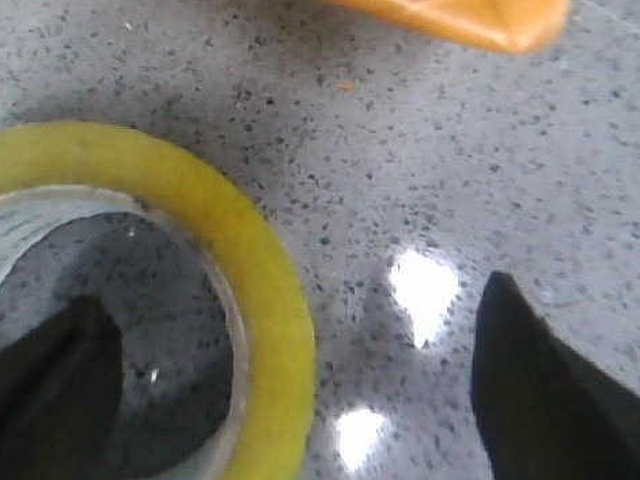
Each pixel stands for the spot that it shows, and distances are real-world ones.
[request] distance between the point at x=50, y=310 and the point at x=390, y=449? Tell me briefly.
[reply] Around 4.2 in, point to point.
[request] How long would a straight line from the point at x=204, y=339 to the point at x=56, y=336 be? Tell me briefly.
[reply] About 3.9 in apart.
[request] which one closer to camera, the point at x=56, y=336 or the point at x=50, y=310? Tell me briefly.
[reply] It looks like the point at x=56, y=336 is nearer.
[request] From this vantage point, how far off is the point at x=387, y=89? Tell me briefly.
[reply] 7.9 in, roughly.
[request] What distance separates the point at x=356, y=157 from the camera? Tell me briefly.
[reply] The camera is 7.9 in from the point at x=356, y=157.
